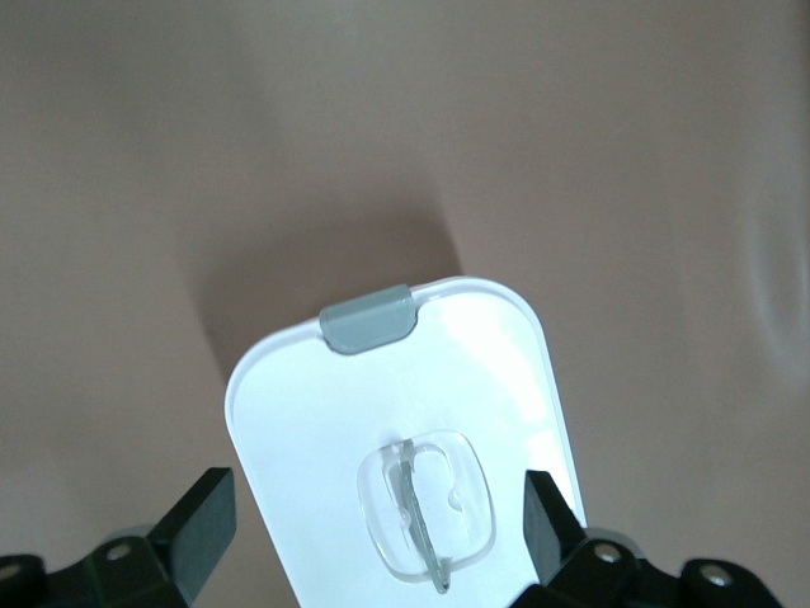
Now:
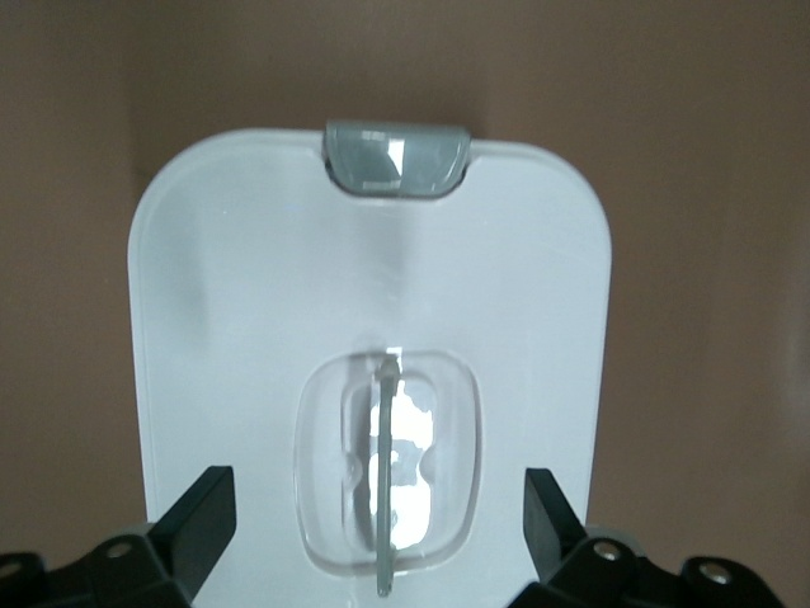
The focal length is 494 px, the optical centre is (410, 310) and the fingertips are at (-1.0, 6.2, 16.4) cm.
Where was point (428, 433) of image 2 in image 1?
[447, 480]
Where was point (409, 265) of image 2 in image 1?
[399, 384]
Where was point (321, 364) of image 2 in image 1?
[363, 459]
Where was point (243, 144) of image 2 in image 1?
[274, 347]
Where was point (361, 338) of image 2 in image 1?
[383, 436]
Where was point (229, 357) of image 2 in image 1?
[305, 472]
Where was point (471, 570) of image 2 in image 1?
[507, 558]
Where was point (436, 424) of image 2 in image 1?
[450, 473]
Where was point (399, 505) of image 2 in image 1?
[441, 530]
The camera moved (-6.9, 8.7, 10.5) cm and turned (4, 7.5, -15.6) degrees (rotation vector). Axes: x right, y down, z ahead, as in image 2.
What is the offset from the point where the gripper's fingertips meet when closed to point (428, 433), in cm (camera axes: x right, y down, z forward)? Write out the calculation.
In image 1: (447, 480)
Lens distortion: small
With the camera's turn undone = (447, 480) rotated by (-4, -7.5, 15.6) degrees = (330, 515)
Parallax in x = 330 - 428 = -98 px
Pixels from centre = 330 - 410 = -80 px
Depth = (focal length · move right - pixels from centre · move ahead) / parallax = (494 · (-6.9) - (-80) · 10.5) / (-98) = (-3408.6 - (-840)) / (-98) = -2568.6 / (-98) = 26.2 cm
Right of the camera = (x - centre x) · depth / focal length = (428 - 410) · 26.2 / 494 = 1.0 cm
Down from the camera = (y - centre y) · depth / focal length = (433 - 310) · 26.2 / 494 = 6.5 cm
Offset = (right, down, depth) - fingertips = (1.0, 6.5, 26.2) - (-1.0, 6.2, 16.4) = (2.0, 0.3, 9.8) cm
Between the fingers? no
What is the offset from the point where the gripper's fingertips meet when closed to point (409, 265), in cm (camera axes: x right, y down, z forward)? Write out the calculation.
In image 1: (399, 384)
Lens distortion: small
With the camera's turn undone = (399, 384) rotated by (-4, -7.5, 15.6) degrees = (309, 406)
Parallax in y = 406 - 265 = 141 px
Pixels from centre = 406 - 310 = 96 px
Depth = (focal length · move down - pixels from centre · move ahead) / parallax = (494 · 8.7 - 96 · 10.5) / 141 = (4297.8 - 1008) / 141 = 3289.8 / 141 = 23.3 cm
Right of the camera = (x - centre x) · depth / focal length = (409 - 410) · 23.3 / 494 = 0.0 cm
Down from the camera = (y - centre y) · depth / focal length = (265 - 310) · 23.3 / 494 = -2.1 cm
Offset = (right, down, depth) - fingertips = (0.0, -2.1, 23.3) - (-1.0, 6.2, 16.4) = (1.0, -8.3, 6.9) cm
Between the fingers? no
